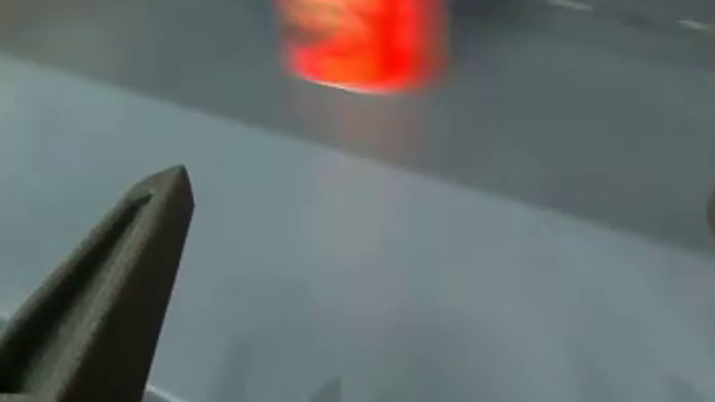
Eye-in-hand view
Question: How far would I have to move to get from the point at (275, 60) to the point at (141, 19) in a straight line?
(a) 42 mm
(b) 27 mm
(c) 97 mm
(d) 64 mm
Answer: (c) 97 mm

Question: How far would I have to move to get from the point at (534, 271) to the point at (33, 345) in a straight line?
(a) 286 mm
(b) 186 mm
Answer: (b) 186 mm

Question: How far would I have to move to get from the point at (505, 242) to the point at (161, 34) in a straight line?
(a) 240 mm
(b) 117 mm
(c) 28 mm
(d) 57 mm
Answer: (a) 240 mm

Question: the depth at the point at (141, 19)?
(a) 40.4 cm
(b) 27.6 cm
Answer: (a) 40.4 cm

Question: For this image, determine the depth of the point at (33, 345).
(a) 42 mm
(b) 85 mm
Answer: (b) 85 mm

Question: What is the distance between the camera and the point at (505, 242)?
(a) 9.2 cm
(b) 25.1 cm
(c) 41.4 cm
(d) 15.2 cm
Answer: (b) 25.1 cm

